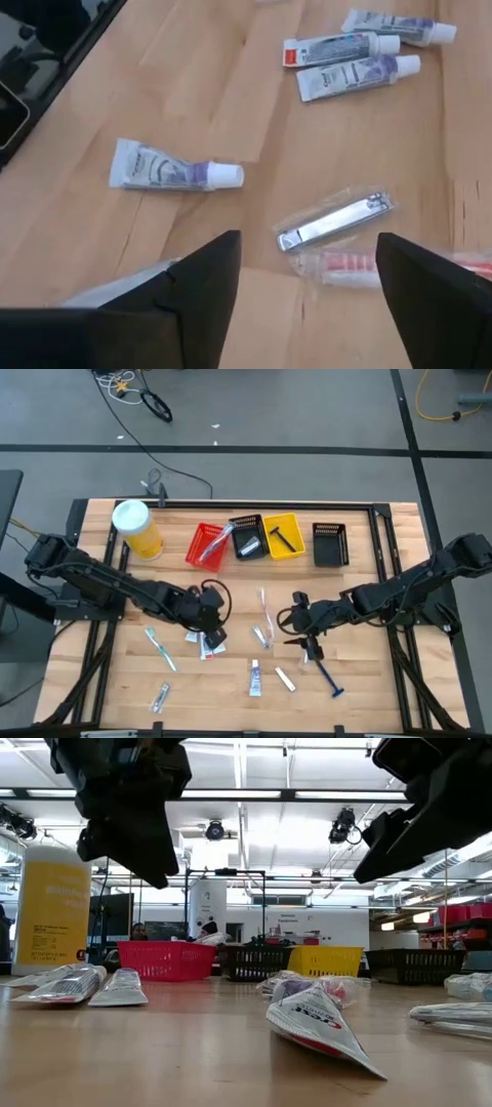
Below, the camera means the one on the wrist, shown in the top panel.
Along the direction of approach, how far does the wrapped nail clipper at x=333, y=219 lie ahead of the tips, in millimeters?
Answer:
98 mm
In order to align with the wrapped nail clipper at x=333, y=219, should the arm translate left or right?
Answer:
right
